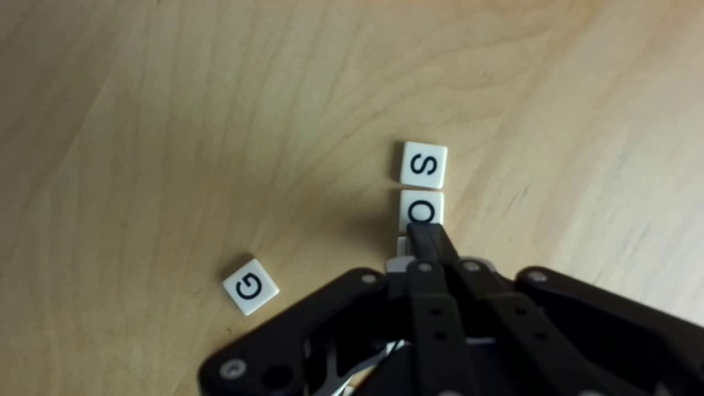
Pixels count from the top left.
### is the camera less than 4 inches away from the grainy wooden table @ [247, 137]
no

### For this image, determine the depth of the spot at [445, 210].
6.9 inches

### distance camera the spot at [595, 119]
6.9 inches

